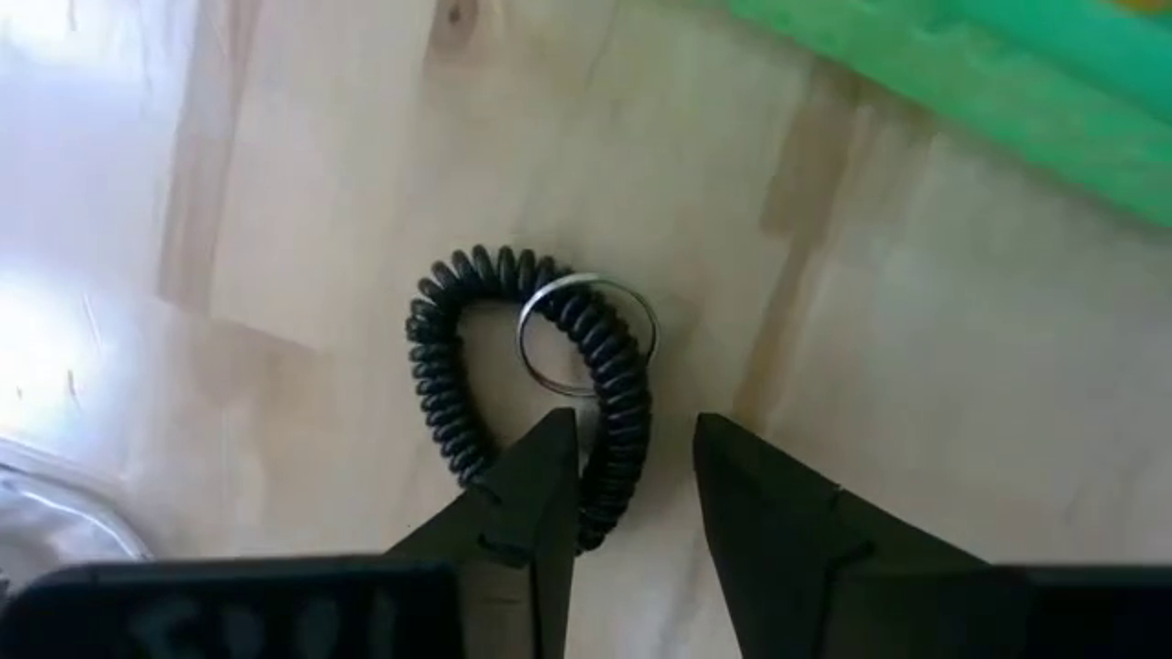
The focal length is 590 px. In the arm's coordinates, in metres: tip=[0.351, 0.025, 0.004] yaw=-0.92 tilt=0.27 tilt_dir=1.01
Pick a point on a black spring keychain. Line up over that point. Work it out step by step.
Black spring keychain: pixel (531, 383)
Where the gripper would land: (646, 439)
Error right in the picture: about -0.021 m
Error up in the picture: about 0.011 m
Picture right, in the arm's axes = (cos(yaw), sin(yaw)) = (cos(-0.92), sin(-0.92)) = (0.606, -0.796)
Picture up, in the arm's axes = (-sin(yaw), cos(yaw)) = (0.796, 0.606)
Move = error right * picture right + error up * picture up = -0.021 * (0.606, -0.796) + 0.011 * (0.796, 0.606) = (-0.004, 0.023) m
Goal = tip + move = (0.351, 0.025) + (-0.004, 0.023) = (0.347, 0.048) m
Length of the move = sqrt((-0.004)^2 + 0.023^2) = 0.023 m
Already lined up (within 0.02 m)? 0.023 >= 0.02, so no
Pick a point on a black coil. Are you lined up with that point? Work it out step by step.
Black coil: pixel (619, 449)
Where the gripper would land: (646, 439)
Error right in the picture: about -0.004 m
Error up in the picture: about 0.001 m
Picture right, in the arm's axes = (cos(yaw), sin(yaw)) = (cos(-0.92), sin(-0.92)) = (0.606, -0.796)
Picture up, in the arm's axes = (-sin(yaw), cos(yaw)) = (0.796, 0.606)
Move = error right * picture right + error up * picture up = -0.004 * (0.606, -0.796) + 0.001 * (0.796, 0.606) = (-0.002, 0.004) m
Goal = tip + move = (0.351, 0.025) + (-0.002, 0.004) = (0.349, 0.029) m
Length of the move = sqrt((-0.002)^2 + 0.004^2) = 0.004 m
Lined up (within 0.02 m)? 0.004 < 0.02, so yes
